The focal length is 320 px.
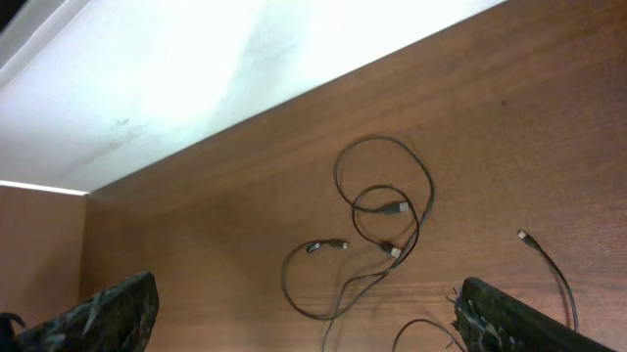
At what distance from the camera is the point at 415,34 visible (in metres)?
0.537

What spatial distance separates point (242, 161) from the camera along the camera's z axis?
0.707 meters

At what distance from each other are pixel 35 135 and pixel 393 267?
0.777 metres

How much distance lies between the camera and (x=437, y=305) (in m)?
0.449

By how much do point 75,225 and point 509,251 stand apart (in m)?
1.168

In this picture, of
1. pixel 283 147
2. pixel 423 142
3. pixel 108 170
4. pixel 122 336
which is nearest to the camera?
pixel 122 336

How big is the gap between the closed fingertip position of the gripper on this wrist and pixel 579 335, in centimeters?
6.2

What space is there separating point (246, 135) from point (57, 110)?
0.362 meters

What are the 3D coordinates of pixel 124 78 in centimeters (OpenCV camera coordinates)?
(-32.1, -16.7, 54.5)

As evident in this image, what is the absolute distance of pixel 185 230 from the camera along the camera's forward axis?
75.9 cm

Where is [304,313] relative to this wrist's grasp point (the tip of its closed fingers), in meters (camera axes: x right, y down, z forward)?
(-0.011, 0.206, 0.458)

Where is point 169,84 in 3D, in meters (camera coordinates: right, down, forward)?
(-0.256, -0.166, 0.576)

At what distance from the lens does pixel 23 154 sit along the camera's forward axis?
0.748 metres

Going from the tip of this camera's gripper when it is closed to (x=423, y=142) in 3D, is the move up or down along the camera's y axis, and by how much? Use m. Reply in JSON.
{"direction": "up", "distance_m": 0.088}

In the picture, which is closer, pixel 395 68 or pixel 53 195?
pixel 395 68

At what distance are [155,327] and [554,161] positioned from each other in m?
0.850

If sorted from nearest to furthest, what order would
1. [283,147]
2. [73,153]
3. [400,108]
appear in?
1. [400,108]
2. [283,147]
3. [73,153]

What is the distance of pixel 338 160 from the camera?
58.2 centimetres

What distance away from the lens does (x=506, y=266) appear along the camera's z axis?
41.7cm

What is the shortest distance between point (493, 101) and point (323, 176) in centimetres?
29.8

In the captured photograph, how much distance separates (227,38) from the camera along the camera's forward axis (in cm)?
49.0

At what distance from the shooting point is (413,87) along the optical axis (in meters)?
0.538

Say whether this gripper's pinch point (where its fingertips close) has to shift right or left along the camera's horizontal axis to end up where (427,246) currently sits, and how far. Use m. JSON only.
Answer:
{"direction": "right", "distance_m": 0.175}

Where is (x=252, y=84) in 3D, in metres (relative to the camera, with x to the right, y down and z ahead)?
(-0.112, -0.174, 0.608)

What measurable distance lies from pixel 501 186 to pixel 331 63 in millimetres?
345

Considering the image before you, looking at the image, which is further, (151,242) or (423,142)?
(151,242)

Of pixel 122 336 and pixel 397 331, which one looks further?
pixel 397 331
